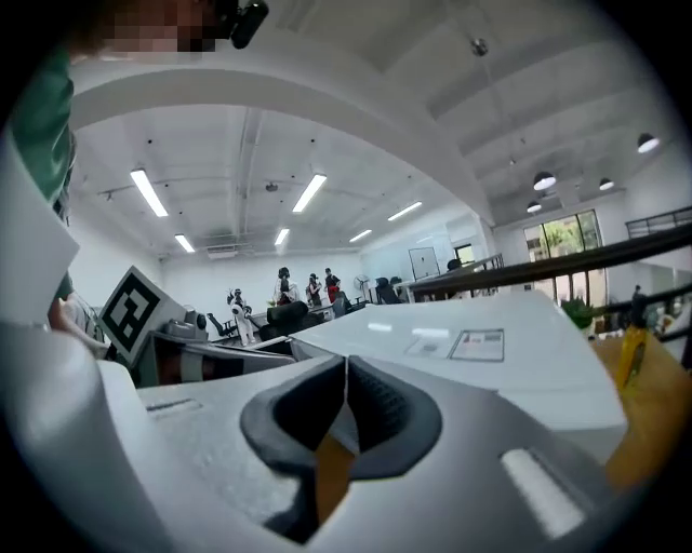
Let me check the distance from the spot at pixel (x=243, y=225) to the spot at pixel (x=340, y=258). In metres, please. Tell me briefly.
About 3.24m.
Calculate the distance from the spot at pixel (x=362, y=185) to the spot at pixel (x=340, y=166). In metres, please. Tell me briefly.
0.90m
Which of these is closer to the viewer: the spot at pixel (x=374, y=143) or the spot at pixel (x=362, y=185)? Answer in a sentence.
The spot at pixel (x=374, y=143) is closest.
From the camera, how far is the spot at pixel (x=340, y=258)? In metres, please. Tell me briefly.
Roughly 5.69m from the viewpoint.
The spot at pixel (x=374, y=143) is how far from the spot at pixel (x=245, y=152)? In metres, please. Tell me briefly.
Looks like 2.23m.
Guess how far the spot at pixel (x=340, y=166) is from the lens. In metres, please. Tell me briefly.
Maybe 3.05m.
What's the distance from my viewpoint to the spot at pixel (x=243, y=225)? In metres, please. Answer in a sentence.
Its depth is about 4.07m.
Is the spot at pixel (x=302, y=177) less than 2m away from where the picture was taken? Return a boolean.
False
